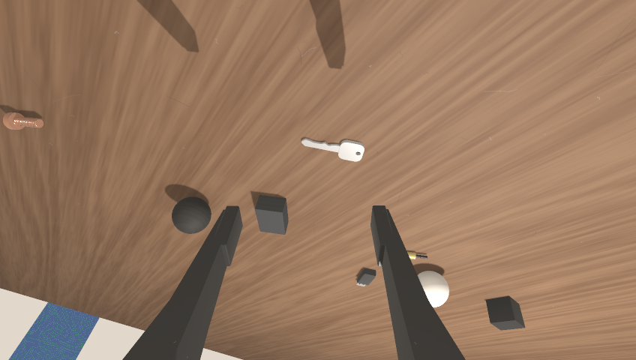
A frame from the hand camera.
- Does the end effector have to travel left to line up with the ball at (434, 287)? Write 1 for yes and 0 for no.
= 0
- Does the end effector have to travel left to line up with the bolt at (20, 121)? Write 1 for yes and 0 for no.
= 1
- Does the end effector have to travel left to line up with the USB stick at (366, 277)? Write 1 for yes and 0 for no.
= 0
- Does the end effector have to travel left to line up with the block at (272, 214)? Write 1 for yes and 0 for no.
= 1
